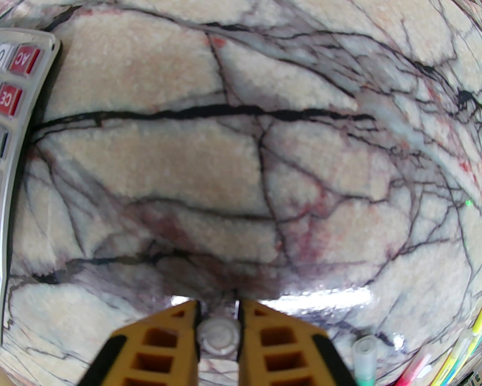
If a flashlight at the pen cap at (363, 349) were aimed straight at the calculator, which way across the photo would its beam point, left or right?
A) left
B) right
A)
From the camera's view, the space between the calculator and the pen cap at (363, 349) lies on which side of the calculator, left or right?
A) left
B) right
B)
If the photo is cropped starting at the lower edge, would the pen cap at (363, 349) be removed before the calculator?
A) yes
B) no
A)
